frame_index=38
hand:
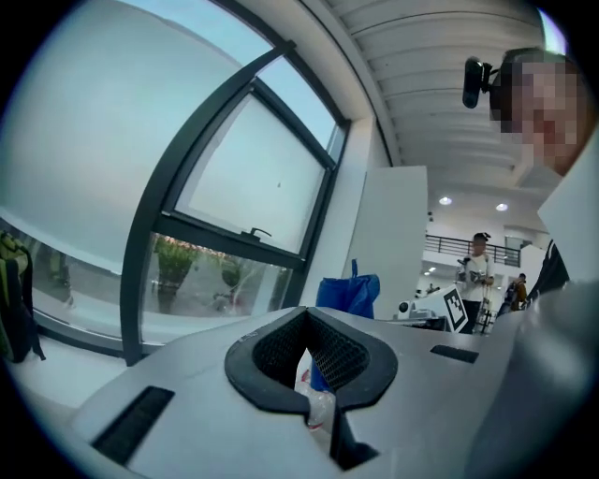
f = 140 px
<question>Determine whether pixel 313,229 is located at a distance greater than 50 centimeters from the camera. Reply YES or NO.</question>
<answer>YES</answer>
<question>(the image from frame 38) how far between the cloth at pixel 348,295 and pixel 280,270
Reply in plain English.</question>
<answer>Somewhere around 94.7 centimeters.</answer>
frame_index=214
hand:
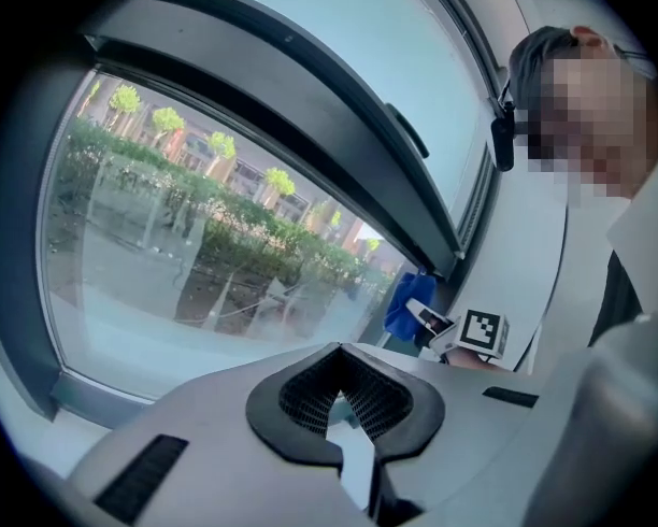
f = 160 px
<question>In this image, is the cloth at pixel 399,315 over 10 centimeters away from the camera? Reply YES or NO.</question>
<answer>YES</answer>
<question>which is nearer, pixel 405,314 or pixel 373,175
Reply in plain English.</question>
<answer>It's pixel 373,175.</answer>
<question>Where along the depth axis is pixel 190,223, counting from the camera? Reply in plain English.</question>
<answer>About 20.8 centimeters.</answer>
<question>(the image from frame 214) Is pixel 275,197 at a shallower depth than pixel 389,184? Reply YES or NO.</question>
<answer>NO</answer>
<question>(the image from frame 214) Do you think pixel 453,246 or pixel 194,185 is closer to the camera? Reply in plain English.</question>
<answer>It looks like pixel 194,185 is nearer.</answer>
